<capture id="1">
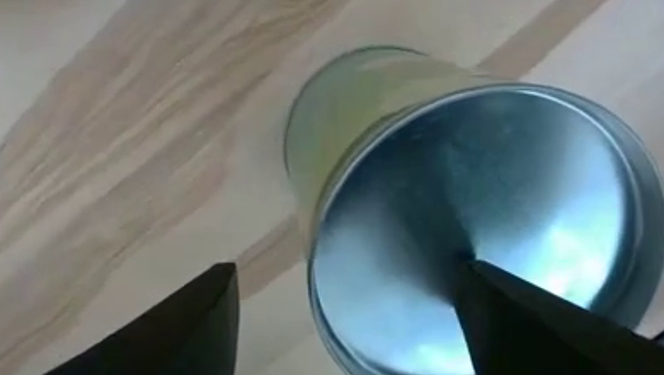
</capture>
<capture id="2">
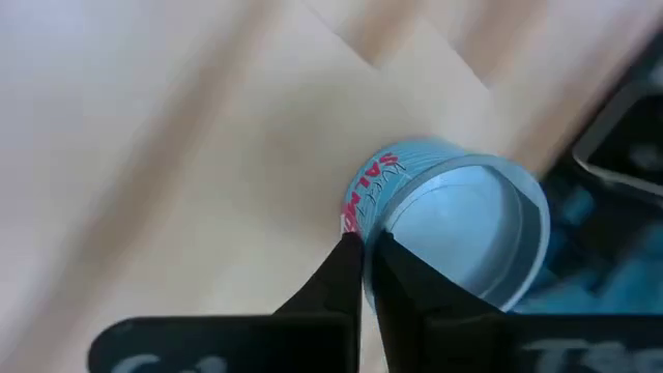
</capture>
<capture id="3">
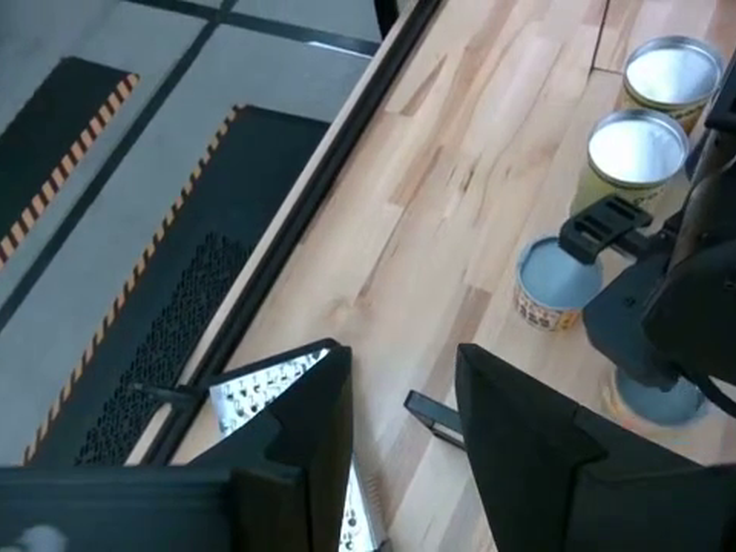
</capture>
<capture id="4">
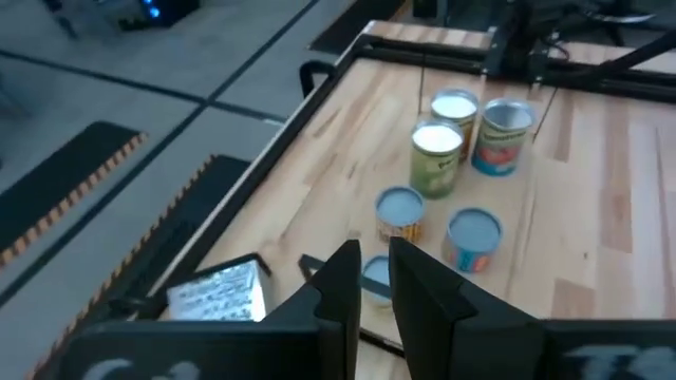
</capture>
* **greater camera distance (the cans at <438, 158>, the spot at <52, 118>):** spot at <52, 118>
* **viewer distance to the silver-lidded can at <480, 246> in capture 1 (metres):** 0.114
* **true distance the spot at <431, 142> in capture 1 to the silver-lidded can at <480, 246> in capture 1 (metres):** 0.024
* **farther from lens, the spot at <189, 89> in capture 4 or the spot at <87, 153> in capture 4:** spot at <189, 89> in capture 4
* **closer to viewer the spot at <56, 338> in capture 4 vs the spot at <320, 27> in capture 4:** spot at <56, 338> in capture 4
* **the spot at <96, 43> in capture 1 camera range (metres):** 0.170
